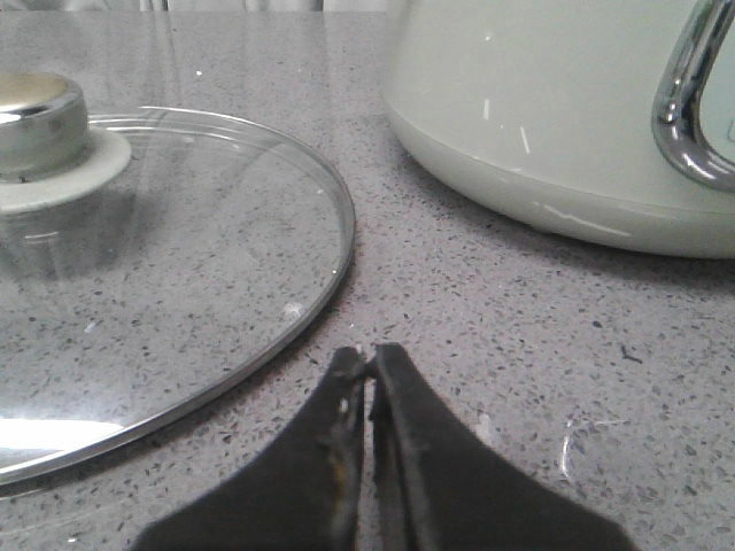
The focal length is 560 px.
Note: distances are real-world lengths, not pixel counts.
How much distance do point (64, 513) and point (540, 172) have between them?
18.1 centimetres

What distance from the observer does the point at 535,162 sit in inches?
8.19

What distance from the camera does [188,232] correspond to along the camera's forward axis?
0.820 ft

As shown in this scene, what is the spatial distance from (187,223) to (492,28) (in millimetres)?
152

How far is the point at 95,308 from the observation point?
20.6cm

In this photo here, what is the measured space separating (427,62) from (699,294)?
0.462 ft

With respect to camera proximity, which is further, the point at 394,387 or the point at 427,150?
the point at 427,150

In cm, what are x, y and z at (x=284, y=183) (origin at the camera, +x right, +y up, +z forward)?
(-4.3, 3.6, 29.1)

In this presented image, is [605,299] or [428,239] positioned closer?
[605,299]

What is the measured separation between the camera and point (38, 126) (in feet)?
0.637

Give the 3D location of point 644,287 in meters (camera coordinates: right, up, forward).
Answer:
(0.109, -0.014, 0.225)

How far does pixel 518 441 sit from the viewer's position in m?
0.164

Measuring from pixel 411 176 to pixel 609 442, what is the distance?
174 millimetres

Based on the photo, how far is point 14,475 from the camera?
149 mm

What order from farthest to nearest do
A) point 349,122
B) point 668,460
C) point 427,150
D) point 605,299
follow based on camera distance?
point 349,122
point 427,150
point 605,299
point 668,460

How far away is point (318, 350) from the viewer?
193mm

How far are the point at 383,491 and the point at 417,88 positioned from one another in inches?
7.23

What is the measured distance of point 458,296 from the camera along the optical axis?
0.219 metres

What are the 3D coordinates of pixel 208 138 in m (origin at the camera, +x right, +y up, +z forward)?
(-0.094, 0.068, 0.335)

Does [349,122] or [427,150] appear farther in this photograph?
[349,122]

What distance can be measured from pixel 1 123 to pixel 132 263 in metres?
0.068

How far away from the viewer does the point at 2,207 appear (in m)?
0.195

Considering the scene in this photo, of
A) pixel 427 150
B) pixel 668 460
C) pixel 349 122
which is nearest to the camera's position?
pixel 668 460
